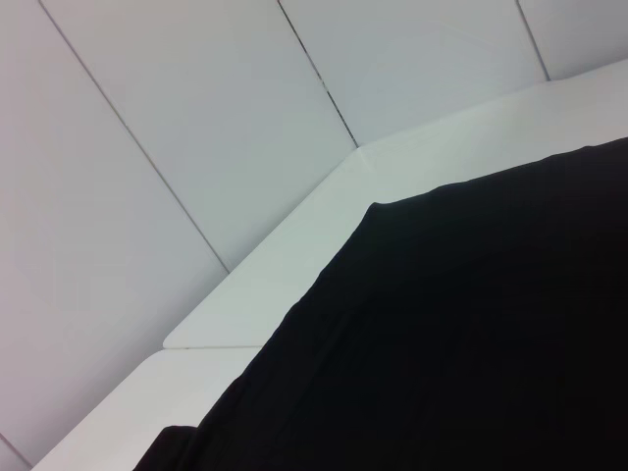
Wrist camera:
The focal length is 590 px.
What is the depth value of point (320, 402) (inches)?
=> 20
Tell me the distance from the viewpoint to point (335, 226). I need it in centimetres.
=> 87
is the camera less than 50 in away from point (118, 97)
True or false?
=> true
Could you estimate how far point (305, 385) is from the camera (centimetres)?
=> 54
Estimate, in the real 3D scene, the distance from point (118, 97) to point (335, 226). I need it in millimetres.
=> 369
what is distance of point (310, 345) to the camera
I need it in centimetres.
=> 60
